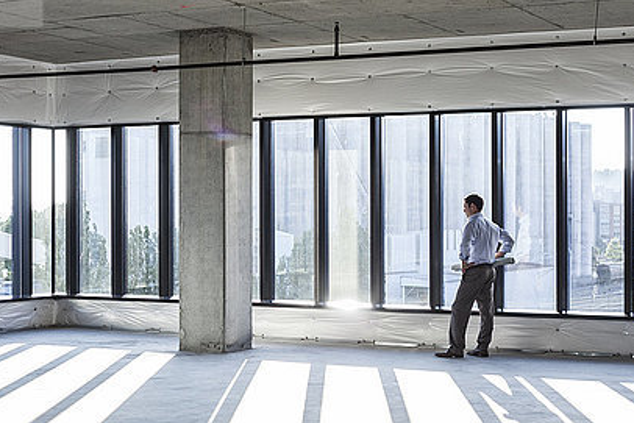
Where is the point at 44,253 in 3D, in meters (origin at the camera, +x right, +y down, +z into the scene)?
(-3.70, 0.57, 14.59)

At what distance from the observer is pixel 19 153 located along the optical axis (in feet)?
46.5

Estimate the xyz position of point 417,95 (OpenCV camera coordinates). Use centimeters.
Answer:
(115, -132, 1249)

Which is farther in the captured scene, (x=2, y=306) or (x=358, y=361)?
(x=2, y=306)

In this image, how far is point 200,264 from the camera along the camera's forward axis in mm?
11790

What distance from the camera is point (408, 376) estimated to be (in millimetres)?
10154

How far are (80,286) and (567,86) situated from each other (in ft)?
22.8

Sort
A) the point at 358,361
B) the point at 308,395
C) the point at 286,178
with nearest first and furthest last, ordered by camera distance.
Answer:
the point at 308,395 < the point at 358,361 < the point at 286,178

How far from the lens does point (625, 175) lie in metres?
11.7

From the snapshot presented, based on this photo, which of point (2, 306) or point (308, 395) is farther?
point (2, 306)

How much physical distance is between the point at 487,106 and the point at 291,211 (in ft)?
8.98

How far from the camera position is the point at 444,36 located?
476 inches

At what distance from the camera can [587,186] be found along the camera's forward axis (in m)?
12.0

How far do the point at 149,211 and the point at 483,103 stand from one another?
462cm

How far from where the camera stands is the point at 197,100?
1179 centimetres

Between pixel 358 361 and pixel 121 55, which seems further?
pixel 121 55

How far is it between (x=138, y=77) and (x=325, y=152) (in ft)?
8.99

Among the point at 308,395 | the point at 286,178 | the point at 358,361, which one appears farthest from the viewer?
the point at 286,178

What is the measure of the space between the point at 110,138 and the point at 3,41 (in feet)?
7.87

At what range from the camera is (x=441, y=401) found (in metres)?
8.85

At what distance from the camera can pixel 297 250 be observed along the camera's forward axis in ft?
43.5

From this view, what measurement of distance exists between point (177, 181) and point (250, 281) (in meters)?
2.38

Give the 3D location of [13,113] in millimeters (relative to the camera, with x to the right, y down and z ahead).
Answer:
(-3934, -1275, 13934)
